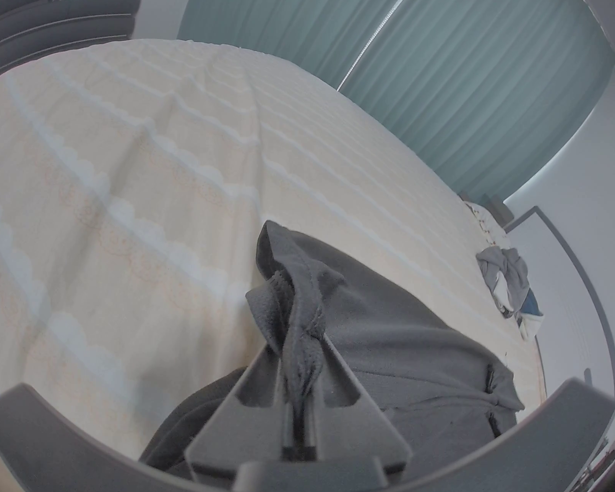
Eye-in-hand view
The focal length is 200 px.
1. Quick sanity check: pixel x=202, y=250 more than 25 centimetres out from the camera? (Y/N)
N
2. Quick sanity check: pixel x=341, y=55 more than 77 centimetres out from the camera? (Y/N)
Y
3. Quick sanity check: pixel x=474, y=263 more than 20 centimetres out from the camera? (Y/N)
Y
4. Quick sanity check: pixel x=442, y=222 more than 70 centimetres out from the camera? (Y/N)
N
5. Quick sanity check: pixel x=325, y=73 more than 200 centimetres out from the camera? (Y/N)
N
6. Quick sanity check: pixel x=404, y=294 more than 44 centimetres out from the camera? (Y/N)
N
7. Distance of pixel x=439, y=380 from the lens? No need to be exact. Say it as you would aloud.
fifteen centimetres
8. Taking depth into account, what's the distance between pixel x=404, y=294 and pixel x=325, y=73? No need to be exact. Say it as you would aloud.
one hundred fifty-eight centimetres
